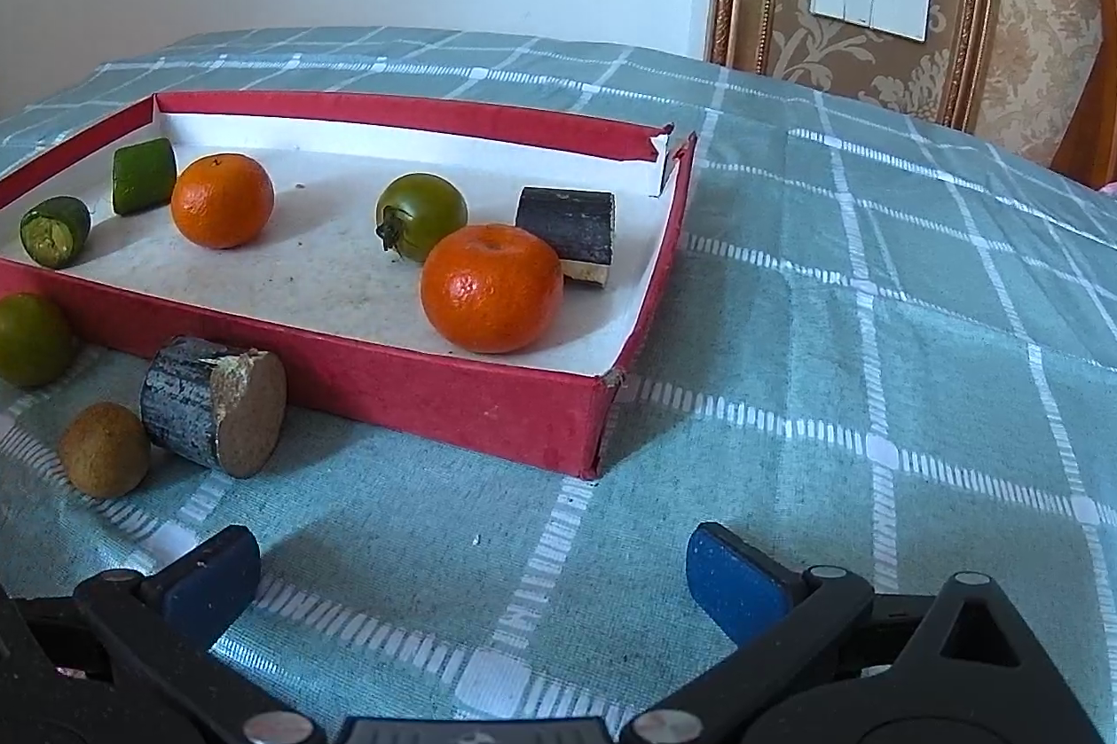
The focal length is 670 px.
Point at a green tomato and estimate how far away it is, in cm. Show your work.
Location: (419, 210)
Edges: (382, 242), (450, 184)
Span in the image = √((450 - 382)² + (242 - 184)²) = 89 px
Physical span ≈ 3.3 cm
Depth = focal length × physical span / span in the image = 670 × 3.3 / 89 = 24.8 cm
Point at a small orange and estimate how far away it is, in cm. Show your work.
Location: (492, 282)
Edges: (420, 288), (562, 288)
Span in the image = 562 - 420 = 142 px
Physical span ≈ 4.3 cm
Depth = focal length × physical span / span in the image = 670 × 4.3 / 142 = 20.3 cm
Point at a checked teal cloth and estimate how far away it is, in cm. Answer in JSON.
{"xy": [912, 363], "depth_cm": 20.9}
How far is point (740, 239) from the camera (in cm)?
27.5
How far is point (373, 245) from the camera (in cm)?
26.3
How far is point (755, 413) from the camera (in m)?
0.190
